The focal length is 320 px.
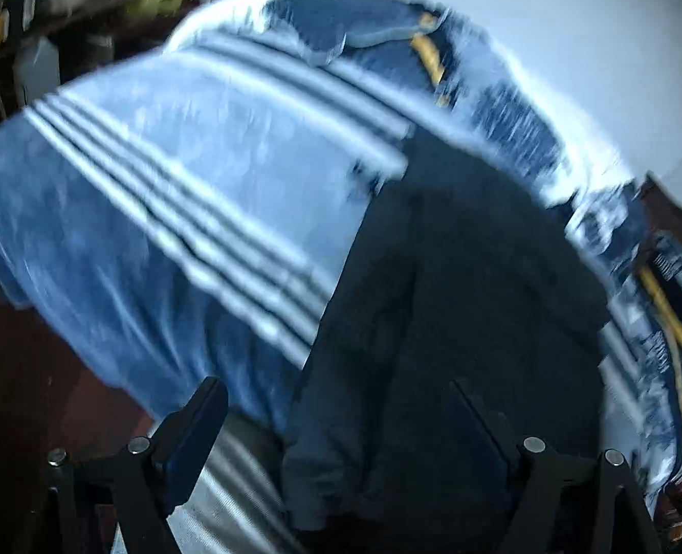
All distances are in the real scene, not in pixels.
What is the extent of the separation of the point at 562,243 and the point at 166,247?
23.13 inches

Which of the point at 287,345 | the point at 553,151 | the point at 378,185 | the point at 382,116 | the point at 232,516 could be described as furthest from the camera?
the point at 553,151

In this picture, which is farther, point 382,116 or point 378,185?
point 382,116

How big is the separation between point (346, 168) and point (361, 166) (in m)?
0.028

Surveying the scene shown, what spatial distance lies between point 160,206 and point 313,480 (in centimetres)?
24.5

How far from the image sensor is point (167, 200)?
0.240m

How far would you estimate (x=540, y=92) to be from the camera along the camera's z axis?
0.724m

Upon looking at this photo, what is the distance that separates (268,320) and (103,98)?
1.330ft

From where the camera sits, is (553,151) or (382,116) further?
(553,151)

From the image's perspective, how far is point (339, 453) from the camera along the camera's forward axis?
18.3 centimetres

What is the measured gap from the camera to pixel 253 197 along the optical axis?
281 mm

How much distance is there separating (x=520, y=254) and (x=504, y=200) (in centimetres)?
11.2

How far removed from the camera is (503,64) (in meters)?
0.713

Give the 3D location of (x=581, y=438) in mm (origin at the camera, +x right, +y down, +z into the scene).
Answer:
(270, 173, 235)

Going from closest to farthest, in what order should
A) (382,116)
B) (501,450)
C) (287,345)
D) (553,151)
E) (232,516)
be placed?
(501,450) → (232,516) → (287,345) → (382,116) → (553,151)

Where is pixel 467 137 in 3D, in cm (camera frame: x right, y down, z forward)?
(32.1, -35.7, 69.8)

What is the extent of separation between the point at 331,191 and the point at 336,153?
0.275ft

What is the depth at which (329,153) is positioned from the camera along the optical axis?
1.242 feet

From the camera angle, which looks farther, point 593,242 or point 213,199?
point 593,242

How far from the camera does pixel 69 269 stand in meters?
0.165

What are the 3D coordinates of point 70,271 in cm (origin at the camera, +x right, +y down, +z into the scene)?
(-19.6, -0.8, 16.5)

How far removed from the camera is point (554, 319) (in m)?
0.317

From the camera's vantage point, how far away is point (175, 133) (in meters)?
0.296
